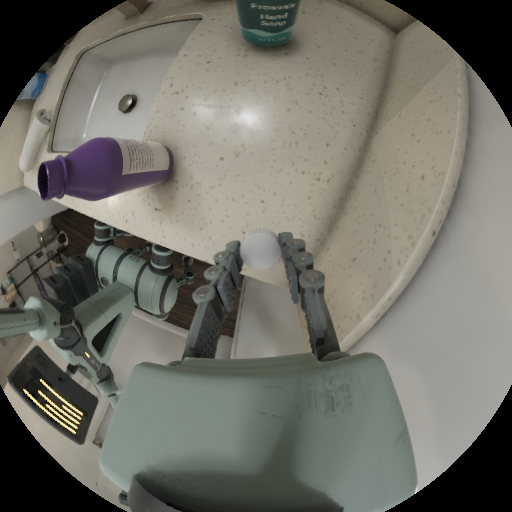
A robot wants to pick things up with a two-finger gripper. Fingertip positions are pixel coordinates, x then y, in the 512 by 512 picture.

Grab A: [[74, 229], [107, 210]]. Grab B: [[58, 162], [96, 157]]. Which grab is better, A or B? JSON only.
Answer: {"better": "B", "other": "misses"}

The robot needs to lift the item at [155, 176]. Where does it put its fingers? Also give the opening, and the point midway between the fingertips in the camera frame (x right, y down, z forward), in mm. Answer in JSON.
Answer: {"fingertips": [[79, 137], [80, 207]], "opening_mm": 61, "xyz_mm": [-145, -68, 74]}

